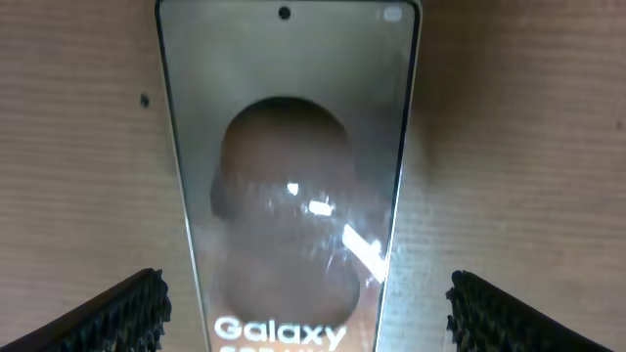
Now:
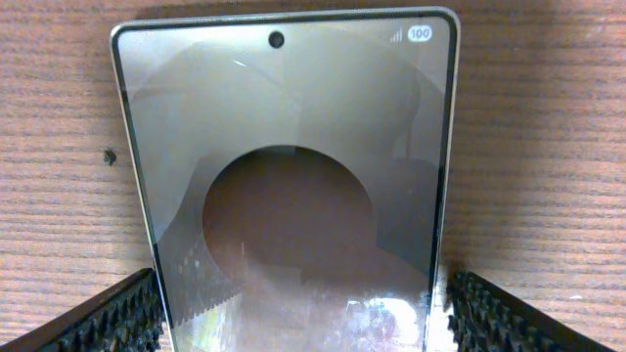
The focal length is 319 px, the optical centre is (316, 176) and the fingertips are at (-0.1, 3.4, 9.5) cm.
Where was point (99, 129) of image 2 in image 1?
[137, 78]
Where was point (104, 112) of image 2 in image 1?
[142, 65]
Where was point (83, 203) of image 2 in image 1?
[121, 141]
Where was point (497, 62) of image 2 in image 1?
[451, 40]
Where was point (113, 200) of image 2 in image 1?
[147, 140]
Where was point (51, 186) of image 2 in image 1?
[95, 126]
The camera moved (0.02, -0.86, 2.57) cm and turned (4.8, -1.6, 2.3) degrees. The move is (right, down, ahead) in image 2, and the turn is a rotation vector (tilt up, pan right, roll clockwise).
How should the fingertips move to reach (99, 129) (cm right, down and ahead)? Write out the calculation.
Match in image 1: (137, 78)
Lens distortion: small
With the camera's turn undone = (137, 78) rotated by (-4.8, 1.6, -2.3) degrees = (149, 115)
Disparity in x = 149 − 99 = 50 px
Pixels from centre = 149 − 316 = -167 px
Depth = (focal length × move right − pixels from centre × move ahead) ÷ disparity = (319 × 0.02 − (-167) × 2.57) ÷ 50 = (6.38 − (-429.19)) ÷ 50 = 435.57 ÷ 50 = 8.7 cm
Right of the camera = (x − centre x) × depth ÷ focal length = (99 − 316) × 8.7 ÷ 319 = -5.9 cm
Down from the camera = (y − centre y) × depth ÷ focal length = (129 − 176) × 8.7 ÷ 319 = -1.3 cm
From the fingertips = (right, down, depth) − fingertips = (-5.9, -1.3, 8.7) − (-0.1, 3.4, 9.5) = (-5.8, -4.7, -0.8) cm
Between the fingers? no
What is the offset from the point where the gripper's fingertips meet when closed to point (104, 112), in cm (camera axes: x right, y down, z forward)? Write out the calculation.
Match in image 1: (142, 65)
Lens distortion: small
With the camera's turn undone = (142, 65) rotated by (-4.8, 1.6, -2.3) degrees = (154, 102)
Disparity in x = 154 − 104 = 50 px
Pixels from centre = 154 − 316 = -162 px
Depth = (focal length × move right − pixels from centre × move ahead) ÷ disparity = (319 × 0.02 − (-162) × 2.57) ÷ 50 = (6.38 − (-416.34)) ÷ 50 = 422.72 ÷ 50 = 8.5 cm
Right of the camera = (x − centre x) × depth ÷ focal length = (104 − 316) × 8.5 ÷ 319 = -5.6 cm
Down from the camera = (y − centre y) × depth ÷ focal length = (112 − 176) × 8.5 ÷ 319 = -1.7 cm
From the fingertips = (right, down, depth) − fingertips = (-5.6, -1.7, 8.5) − (-0.1, 3.4, 9.5) = (-5.5, -5.1, -1.0) cm
Between the fingers? no
